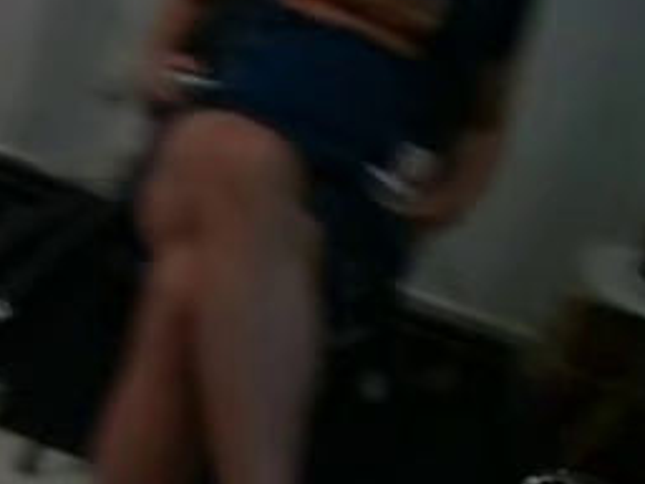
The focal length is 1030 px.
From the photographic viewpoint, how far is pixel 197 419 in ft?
3.230

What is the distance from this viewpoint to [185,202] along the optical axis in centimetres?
97.6

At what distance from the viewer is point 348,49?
4.283ft

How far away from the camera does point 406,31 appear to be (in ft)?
4.337

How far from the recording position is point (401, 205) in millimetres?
1268

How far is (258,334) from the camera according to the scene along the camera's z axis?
925 mm

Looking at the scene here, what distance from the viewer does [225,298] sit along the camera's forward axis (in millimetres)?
930
